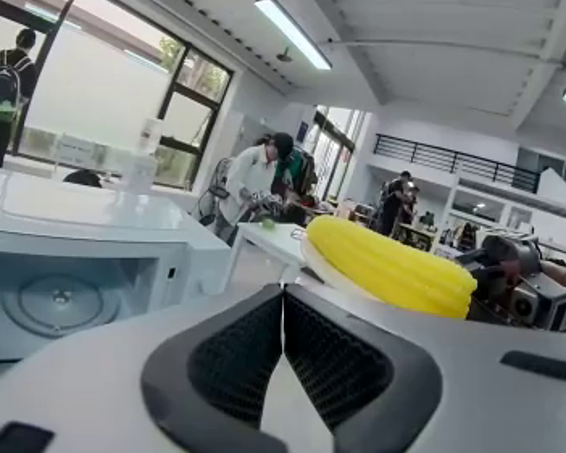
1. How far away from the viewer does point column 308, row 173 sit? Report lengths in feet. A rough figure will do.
~17 feet
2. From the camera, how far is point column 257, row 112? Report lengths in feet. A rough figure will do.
~13 feet
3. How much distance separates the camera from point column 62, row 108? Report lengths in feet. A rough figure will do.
~7 feet
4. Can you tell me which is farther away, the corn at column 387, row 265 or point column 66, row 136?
point column 66, row 136
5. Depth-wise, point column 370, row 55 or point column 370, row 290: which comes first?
point column 370, row 290
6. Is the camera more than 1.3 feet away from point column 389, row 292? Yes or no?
no
